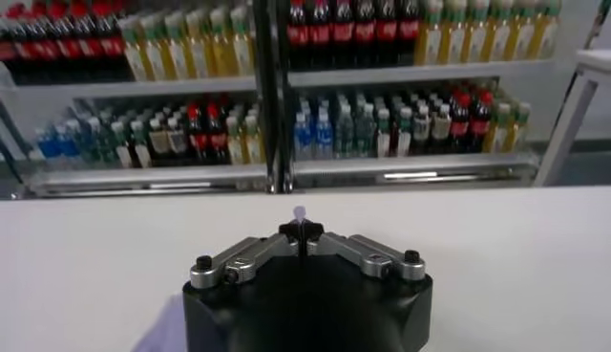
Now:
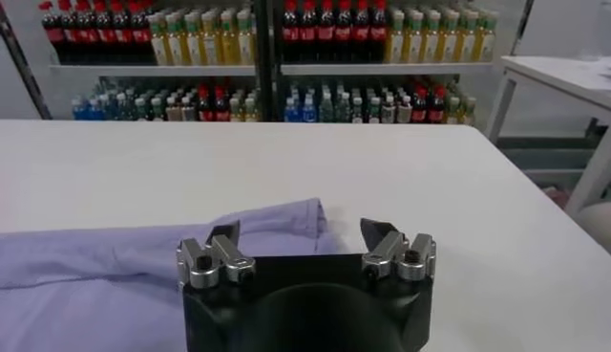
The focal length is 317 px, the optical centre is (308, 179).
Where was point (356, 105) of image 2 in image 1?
[382, 119]
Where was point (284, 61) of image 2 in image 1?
[292, 69]
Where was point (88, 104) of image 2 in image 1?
[55, 132]
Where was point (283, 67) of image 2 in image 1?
[290, 77]
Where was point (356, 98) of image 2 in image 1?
[382, 110]
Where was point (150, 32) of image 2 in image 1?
[122, 41]
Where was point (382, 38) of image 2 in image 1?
[414, 35]
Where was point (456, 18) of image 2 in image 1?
[510, 5]
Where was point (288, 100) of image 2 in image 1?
[298, 117]
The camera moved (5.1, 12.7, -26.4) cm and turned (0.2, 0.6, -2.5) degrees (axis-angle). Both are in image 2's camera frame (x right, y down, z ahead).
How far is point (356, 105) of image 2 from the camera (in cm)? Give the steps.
Same point in image 1: (382, 119)
Lens distortion: small
Corrected for the turn = (382, 119) rotated by (-0.2, -0.6, 2.5) degrees = (381, 123)
Shift in x = 381 - 356 = 25 px
Pixels from centre = 381 - 308 = 73 px
Depth = (focal length · move right - pixels from centre · move ahead) / shift = (317 · 5.1 - 73 · (-26.4)) / 25 = (1616.7 - (-1927.2)) / 25 = 3543.9 / 25 = 141.8 cm
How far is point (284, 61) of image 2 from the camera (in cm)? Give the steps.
Same point in image 1: (292, 69)
Lens distortion: small
Corrected for the turn = (292, 69) rotated by (-0.2, -0.6, 2.5) degrees = (293, 70)
Shift in x = 293 - 284 = 9 px, too small to triangulate
Depth by eye ≈ 131.5 cm
